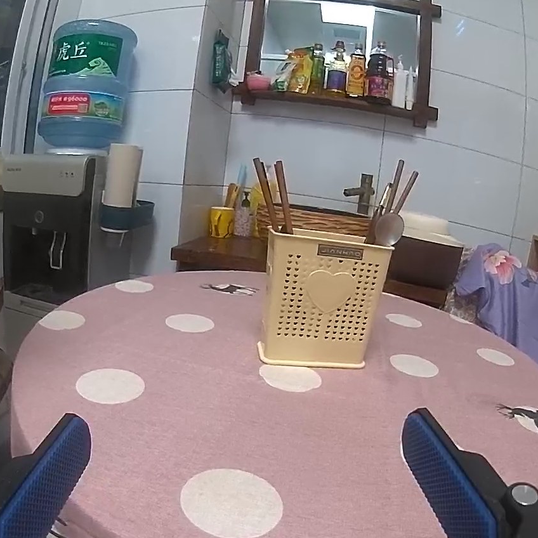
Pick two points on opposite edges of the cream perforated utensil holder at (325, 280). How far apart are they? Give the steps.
Actual size ≈ 13.3 cm
Edges: (266, 294), (377, 305)
Apparent size = √((377 − 266)² + (305 − 294)²) = 112 px
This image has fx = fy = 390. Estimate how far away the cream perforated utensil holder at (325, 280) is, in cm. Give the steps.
Distance from the camera = focal length × actual size / apparent size = 390 × 13.3 / 112 = 46.3 cm
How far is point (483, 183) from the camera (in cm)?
125.0
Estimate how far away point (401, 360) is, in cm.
49.9
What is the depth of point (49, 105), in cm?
87.9
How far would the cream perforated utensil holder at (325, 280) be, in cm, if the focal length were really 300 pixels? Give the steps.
Distance from the camera = focal length × actual size / apparent size = 300 × 13.3 / 112 = 35.6 cm
